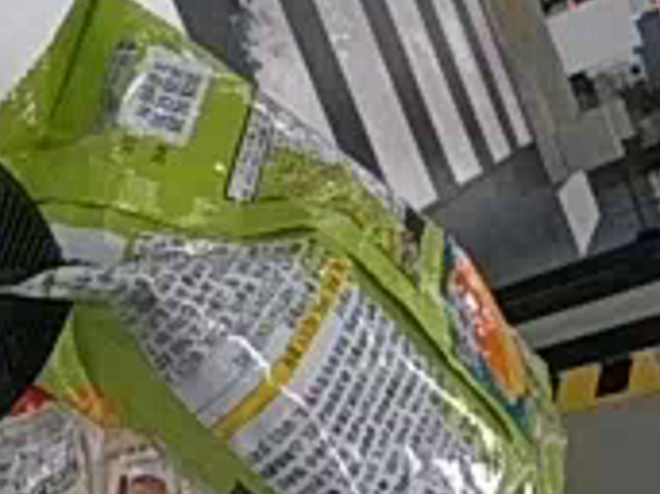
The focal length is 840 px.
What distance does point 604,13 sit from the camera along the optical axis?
8.31 metres

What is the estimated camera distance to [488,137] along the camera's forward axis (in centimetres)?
498.4

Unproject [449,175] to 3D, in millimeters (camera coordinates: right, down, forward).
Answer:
(561, -333, 3988)

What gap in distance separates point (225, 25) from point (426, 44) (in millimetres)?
2156

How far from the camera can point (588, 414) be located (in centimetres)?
217.1

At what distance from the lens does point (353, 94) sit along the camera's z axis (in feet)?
10.40

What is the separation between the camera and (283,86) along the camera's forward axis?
8.663ft

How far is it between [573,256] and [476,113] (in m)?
1.81

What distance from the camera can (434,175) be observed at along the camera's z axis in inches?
147.20

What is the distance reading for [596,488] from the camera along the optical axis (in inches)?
86.21

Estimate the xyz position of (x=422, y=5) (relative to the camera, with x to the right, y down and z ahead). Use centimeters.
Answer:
(49.8, -130.2, 460.7)

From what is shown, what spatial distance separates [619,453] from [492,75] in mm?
3902

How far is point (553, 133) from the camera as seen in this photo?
256.45 inches

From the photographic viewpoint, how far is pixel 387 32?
3.85 metres

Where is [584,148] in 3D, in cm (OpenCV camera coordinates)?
(192.6, -74.1, 642.0)
